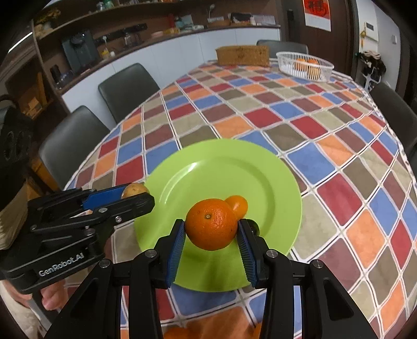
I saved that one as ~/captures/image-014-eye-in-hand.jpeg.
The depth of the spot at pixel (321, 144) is 243 millimeters.
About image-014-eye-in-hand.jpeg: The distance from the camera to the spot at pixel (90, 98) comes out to 649 millimeters.
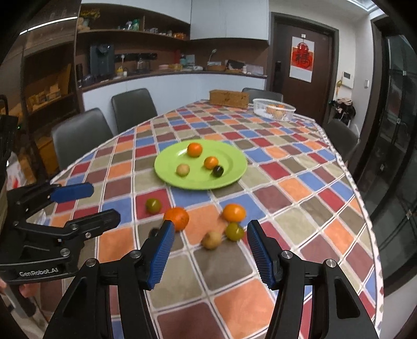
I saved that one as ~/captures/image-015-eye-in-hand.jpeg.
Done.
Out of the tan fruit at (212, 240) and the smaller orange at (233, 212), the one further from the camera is the smaller orange.
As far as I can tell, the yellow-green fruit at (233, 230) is 222 millimeters from the camera.
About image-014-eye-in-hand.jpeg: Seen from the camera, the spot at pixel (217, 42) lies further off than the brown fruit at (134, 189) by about 1135 millimeters.
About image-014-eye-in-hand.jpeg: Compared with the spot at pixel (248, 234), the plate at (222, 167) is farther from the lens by 150 millimeters.
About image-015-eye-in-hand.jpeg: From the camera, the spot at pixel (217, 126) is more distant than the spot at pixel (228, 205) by 368 millimeters.
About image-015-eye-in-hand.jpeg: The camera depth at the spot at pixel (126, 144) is 500 millimeters.
